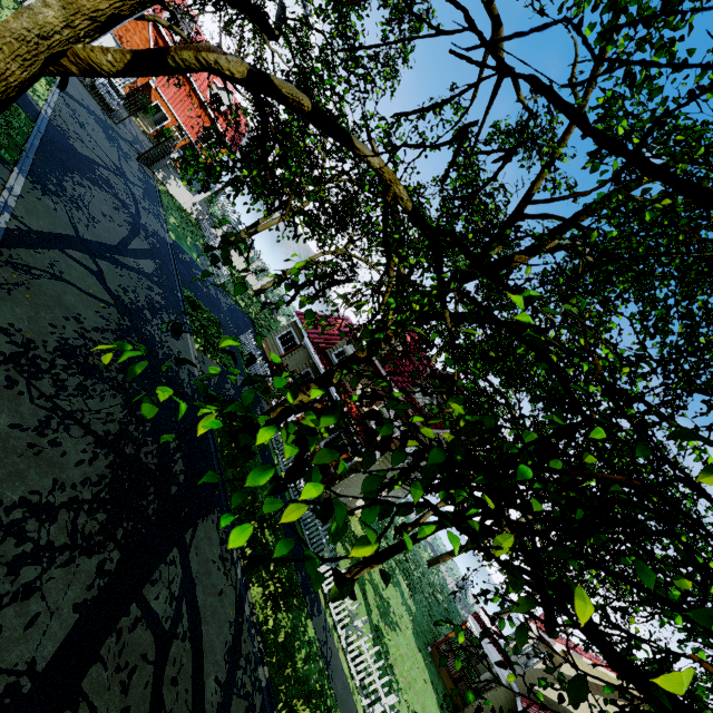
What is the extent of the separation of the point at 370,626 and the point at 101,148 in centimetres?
2577

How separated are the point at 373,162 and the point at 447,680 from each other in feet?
85.0

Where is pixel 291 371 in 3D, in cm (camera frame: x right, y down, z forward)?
(-417, 96, 2281)

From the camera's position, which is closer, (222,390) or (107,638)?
(107,638)

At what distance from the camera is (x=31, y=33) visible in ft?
14.2

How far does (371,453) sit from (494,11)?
9.96m

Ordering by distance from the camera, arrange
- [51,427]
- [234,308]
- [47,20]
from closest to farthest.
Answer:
[47,20] → [51,427] → [234,308]

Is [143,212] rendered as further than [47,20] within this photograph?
Yes

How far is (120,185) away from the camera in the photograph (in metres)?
17.7

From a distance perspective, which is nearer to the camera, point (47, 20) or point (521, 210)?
point (47, 20)

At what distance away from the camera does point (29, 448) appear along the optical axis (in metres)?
5.79

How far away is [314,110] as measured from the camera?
5266 mm

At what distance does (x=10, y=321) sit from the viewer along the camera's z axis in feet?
22.6

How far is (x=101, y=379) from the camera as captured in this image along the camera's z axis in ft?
27.3

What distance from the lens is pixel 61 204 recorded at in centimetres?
1127

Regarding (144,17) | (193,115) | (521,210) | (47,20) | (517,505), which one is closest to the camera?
(517,505)

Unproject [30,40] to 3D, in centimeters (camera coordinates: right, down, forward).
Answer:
(-399, -387, 436)

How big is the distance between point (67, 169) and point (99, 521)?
1341 centimetres

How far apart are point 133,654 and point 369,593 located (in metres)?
13.6

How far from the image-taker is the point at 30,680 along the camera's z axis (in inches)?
166

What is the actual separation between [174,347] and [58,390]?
6.05 m

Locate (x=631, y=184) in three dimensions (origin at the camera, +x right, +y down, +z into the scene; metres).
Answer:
(3.31, -2.08, 4.30)

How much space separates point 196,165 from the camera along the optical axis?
30.1ft
